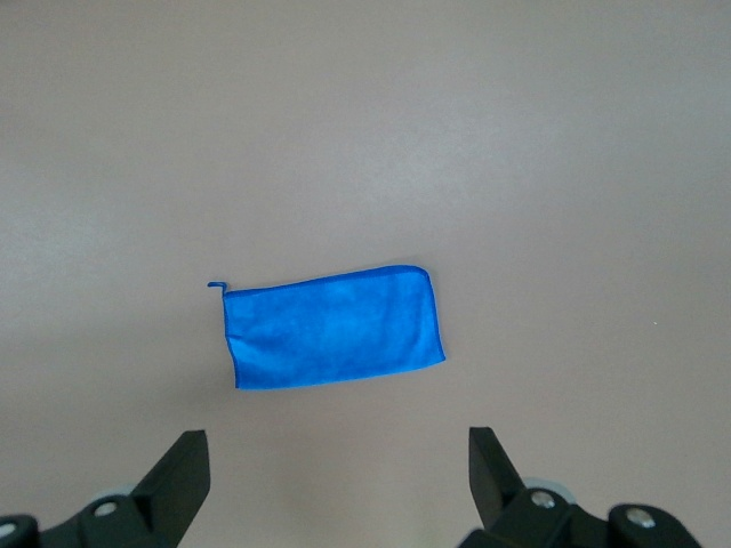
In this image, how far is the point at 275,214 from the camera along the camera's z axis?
0.607m

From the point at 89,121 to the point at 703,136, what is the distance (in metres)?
0.823

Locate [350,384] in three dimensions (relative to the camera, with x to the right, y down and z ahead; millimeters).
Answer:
(-26, 156, 637)

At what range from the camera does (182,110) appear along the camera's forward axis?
0.586 m

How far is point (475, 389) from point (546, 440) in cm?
13.1

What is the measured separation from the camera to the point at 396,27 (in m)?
0.571

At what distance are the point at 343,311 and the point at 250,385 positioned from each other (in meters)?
0.173

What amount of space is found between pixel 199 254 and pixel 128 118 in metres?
0.203

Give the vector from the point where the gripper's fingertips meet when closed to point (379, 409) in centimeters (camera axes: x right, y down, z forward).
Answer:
(2.7, 13.4, 47.8)

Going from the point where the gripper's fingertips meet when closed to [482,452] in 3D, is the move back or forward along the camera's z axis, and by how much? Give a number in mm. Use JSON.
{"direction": "back", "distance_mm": 33}

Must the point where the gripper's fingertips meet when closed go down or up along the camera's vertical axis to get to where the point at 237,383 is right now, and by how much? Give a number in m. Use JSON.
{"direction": "down", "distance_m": 0.095}

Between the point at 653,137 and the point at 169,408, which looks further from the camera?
the point at 169,408

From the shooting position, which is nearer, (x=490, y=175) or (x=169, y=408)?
(x=490, y=175)

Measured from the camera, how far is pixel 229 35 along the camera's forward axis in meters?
0.574

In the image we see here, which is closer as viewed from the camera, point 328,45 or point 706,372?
point 328,45

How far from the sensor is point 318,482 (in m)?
0.657

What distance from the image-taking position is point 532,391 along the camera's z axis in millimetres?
633

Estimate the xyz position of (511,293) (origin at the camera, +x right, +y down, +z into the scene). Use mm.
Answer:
(199, 25, 616)

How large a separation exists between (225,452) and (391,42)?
2.039 feet

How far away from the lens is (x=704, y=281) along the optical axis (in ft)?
2.005

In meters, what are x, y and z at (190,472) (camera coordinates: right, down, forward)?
(-0.055, 0.061, 0.135)

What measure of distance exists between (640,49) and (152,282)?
0.727 metres

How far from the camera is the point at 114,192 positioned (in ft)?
1.972

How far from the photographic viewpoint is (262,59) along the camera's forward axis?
57.7cm

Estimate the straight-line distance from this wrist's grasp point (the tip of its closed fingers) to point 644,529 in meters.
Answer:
0.100
